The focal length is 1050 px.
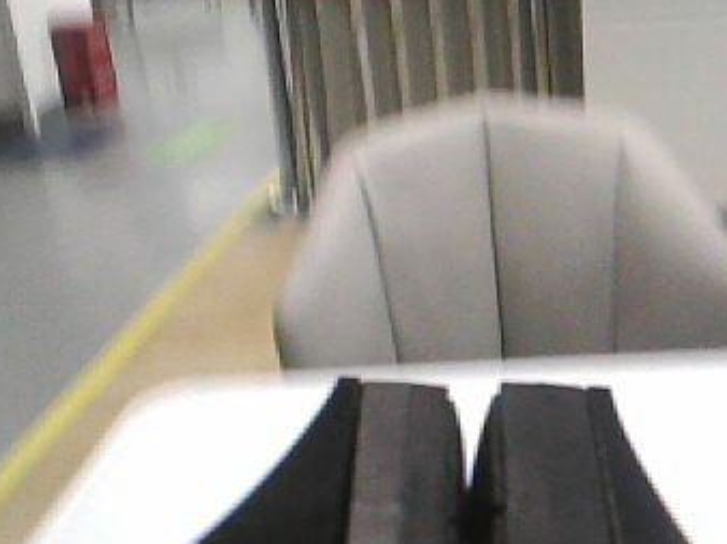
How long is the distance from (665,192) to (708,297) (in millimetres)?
124

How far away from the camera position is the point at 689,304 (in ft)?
3.48

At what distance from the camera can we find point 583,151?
1.14m

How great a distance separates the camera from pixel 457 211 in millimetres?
1160

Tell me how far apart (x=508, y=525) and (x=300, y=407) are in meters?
0.80

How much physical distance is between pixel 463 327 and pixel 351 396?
3.497ft

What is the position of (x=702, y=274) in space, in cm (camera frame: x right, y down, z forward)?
(34.5, 0.3, 104.9)

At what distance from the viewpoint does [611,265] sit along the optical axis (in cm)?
112.4

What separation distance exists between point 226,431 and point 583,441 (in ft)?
2.52

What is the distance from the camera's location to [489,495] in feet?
0.31

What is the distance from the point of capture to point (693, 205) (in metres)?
1.08

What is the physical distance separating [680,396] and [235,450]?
1.140 feet

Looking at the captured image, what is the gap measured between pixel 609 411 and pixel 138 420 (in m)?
0.82

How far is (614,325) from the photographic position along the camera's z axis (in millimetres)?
1130

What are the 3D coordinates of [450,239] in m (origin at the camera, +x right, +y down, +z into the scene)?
(0.096, -0.035, 1.159)

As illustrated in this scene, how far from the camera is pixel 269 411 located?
875 millimetres

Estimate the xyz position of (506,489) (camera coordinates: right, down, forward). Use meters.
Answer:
(0.013, 0.019, 0.094)

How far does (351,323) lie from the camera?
1101mm
